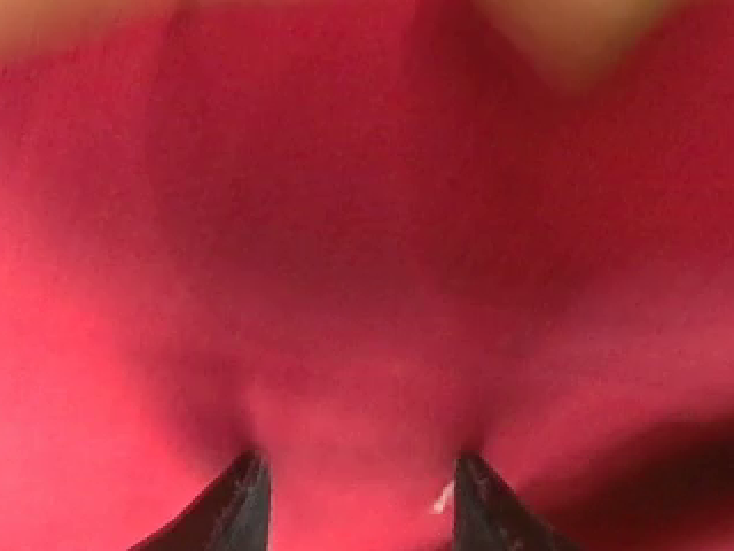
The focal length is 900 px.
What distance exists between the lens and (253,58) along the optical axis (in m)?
0.093

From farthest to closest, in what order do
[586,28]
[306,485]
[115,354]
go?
[306,485], [115,354], [586,28]

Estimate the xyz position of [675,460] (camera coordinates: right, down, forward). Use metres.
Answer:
(0.050, 0.030, 0.143)

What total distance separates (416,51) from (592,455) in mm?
79

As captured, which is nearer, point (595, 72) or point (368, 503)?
point (595, 72)

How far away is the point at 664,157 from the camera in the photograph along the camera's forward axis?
98 millimetres

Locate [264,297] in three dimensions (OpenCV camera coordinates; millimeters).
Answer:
(-13, 3, 118)

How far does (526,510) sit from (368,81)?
0.061 metres

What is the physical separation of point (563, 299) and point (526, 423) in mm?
31

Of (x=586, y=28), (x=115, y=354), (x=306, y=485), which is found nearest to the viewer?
(x=586, y=28)

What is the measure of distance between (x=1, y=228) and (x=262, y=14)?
45 mm

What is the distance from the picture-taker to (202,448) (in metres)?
0.148

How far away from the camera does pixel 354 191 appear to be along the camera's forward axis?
0.341 feet

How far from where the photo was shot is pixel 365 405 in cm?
13.6

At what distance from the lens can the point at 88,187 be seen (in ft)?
0.347

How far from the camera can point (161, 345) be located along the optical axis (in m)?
0.128

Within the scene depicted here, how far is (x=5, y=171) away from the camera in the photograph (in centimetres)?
10.4

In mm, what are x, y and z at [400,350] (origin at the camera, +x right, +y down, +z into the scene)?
(5, 11, 124)

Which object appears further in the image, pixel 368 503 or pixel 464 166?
pixel 368 503

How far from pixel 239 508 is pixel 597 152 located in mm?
64

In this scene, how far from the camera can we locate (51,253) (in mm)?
114

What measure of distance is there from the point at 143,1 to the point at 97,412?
0.075 meters

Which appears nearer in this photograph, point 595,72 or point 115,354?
point 595,72
